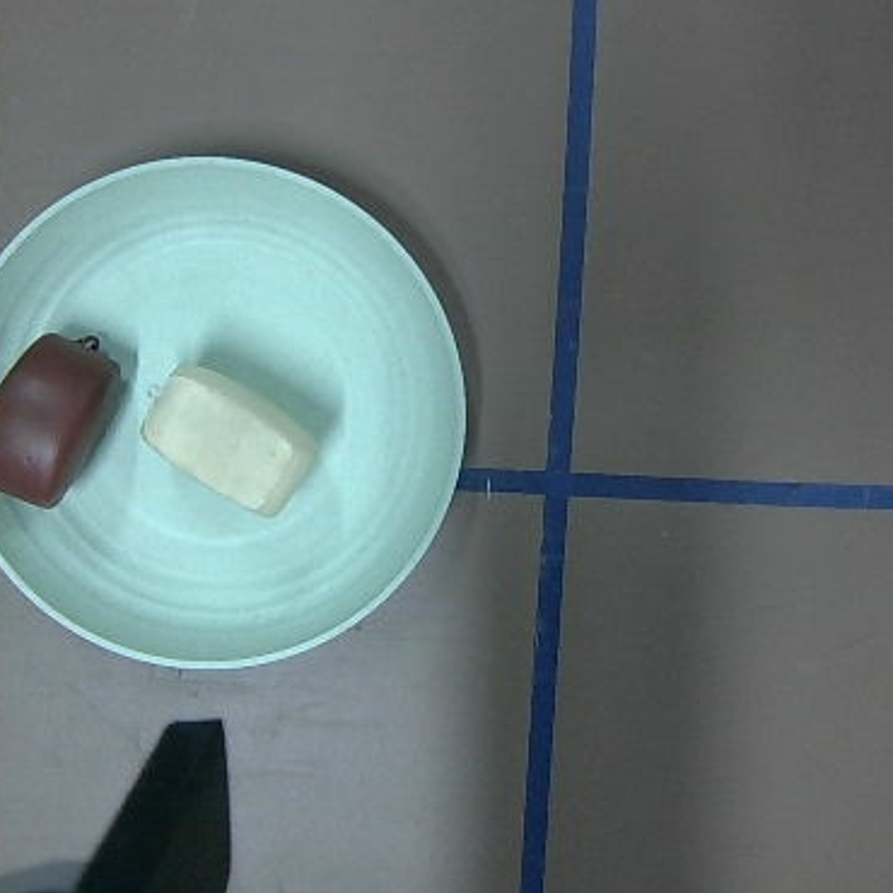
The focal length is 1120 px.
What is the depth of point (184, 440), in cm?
41.8
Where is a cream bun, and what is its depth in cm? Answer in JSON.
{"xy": [232, 440], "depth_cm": 41.7}
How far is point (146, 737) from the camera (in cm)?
46.7
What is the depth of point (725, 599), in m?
0.472
